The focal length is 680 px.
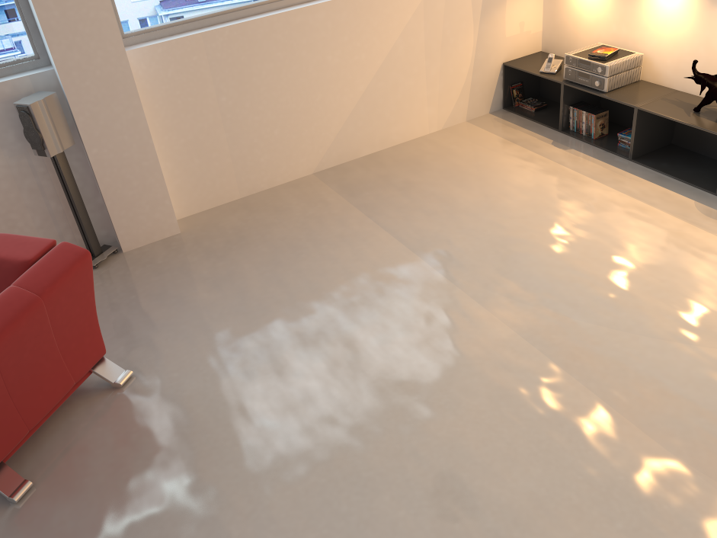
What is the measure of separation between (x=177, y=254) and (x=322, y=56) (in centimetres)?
173

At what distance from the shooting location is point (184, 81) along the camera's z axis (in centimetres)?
438

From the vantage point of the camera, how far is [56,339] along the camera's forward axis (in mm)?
3064

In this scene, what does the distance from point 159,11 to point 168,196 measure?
1.17 m

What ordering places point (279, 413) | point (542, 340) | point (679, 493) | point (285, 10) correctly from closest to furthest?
point (679, 493) < point (279, 413) < point (542, 340) < point (285, 10)

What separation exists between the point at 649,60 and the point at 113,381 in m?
4.13

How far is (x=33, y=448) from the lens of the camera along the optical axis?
3093 mm

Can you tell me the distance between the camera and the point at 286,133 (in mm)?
4914

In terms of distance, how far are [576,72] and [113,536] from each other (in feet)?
13.9

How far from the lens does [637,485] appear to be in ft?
8.47

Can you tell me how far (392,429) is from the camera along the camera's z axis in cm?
295

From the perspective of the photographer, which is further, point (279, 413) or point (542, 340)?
point (542, 340)

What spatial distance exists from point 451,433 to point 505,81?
3682 millimetres

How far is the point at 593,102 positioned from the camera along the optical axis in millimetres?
5296

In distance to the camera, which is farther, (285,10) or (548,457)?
(285,10)

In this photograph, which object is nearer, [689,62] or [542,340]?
[542,340]

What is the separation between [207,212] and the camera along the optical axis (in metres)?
4.83

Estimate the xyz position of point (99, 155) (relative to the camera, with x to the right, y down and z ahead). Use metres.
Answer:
(-1.59, -0.70, 4.14)

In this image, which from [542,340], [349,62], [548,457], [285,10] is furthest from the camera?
[349,62]

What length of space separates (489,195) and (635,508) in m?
2.49

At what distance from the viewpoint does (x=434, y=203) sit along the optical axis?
15.0 ft

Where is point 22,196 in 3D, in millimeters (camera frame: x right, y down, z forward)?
(-2108, -452, 4215)

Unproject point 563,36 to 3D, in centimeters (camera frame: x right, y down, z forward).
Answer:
(165, -187, 545)
